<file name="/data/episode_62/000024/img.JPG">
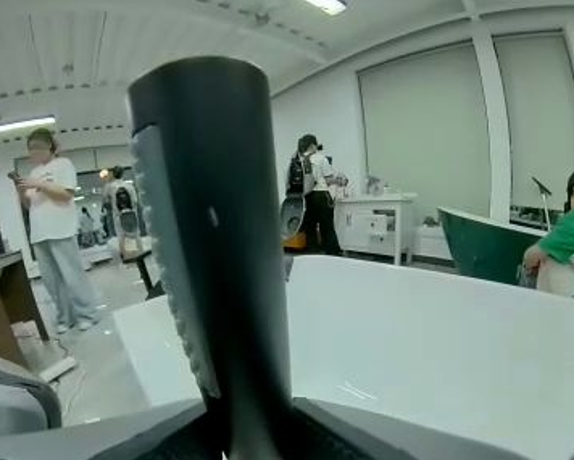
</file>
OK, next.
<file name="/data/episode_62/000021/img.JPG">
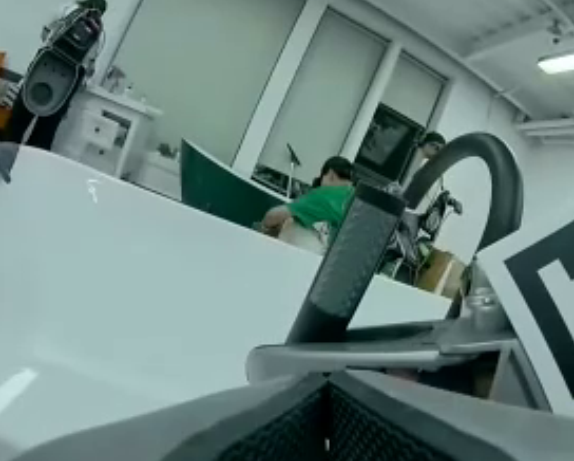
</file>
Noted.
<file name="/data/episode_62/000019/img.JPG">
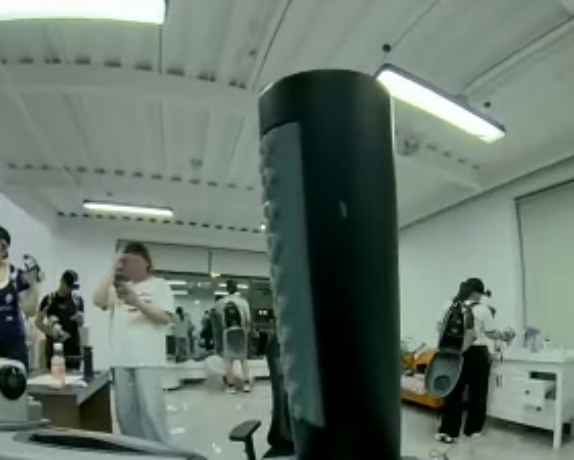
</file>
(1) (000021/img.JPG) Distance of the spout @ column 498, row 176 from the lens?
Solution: 0.21 m
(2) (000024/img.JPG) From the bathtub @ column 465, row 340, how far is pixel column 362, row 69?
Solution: 3.70 m
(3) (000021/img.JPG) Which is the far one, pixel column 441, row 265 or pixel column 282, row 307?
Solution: pixel column 441, row 265
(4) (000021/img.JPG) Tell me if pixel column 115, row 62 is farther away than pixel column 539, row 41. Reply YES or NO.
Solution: YES
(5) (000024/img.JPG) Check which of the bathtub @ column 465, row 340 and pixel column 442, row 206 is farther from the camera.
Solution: pixel column 442, row 206
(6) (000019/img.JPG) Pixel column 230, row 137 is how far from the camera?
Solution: 3.34 m
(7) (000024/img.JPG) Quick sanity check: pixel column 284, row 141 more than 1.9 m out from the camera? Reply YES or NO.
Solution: YES
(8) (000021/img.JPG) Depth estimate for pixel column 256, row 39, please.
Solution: 2.98 m
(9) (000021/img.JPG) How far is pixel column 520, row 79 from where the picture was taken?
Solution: 2.92 m
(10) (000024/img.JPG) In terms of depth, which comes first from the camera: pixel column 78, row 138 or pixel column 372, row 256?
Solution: pixel column 372, row 256
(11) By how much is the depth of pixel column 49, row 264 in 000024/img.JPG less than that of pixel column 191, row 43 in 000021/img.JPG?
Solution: 1.45 m
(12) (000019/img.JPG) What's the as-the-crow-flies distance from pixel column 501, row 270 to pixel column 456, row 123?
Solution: 1.97 m
